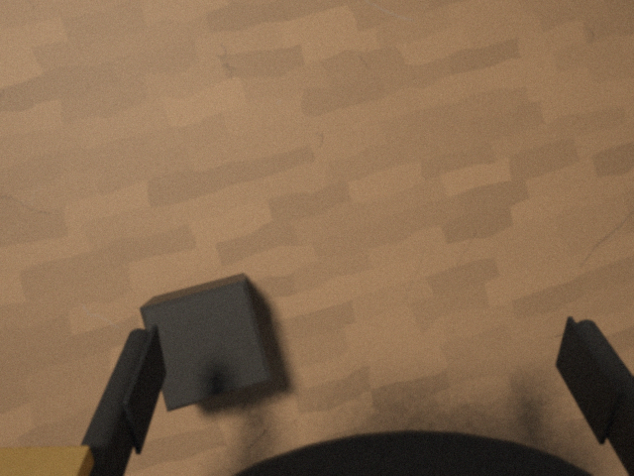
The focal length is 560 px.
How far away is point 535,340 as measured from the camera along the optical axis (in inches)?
8.36

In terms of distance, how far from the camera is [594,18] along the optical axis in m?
0.21

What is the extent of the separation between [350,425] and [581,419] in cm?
9.2

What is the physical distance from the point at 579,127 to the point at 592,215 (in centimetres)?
3.5

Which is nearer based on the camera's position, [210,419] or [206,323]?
[206,323]

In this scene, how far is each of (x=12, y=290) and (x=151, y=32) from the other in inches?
3.87

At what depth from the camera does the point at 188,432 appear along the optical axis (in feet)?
0.63

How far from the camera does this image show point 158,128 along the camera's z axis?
7.51 inches

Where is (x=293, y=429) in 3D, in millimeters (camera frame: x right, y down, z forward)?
(-8, 69, 199)

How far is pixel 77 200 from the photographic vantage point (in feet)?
0.61

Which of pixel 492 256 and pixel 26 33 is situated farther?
pixel 492 256

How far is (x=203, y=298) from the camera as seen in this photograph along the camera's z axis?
162 millimetres

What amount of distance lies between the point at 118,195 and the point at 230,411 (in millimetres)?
84

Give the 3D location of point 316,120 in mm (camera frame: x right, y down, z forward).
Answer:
(0, -42, 199)

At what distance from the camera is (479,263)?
20.9 centimetres

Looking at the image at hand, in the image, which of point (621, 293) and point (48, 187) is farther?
point (621, 293)

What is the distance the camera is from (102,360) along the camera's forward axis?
18.9cm

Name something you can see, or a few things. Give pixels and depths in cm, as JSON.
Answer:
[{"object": "cube", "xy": [207, 341], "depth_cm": 16.3}]
